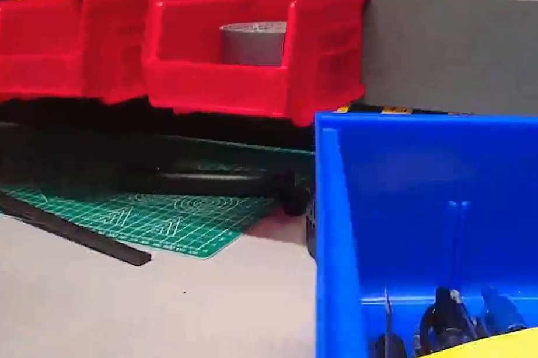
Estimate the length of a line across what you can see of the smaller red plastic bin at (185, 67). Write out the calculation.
True size ≈ 14.8 cm
Edge pixels: (143, 53), (360, 57)
Size in the image = √((360 - 143)² + (57 - 53)²) = 217 px
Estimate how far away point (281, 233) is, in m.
0.404
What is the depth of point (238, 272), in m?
0.347
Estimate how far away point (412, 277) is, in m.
0.224
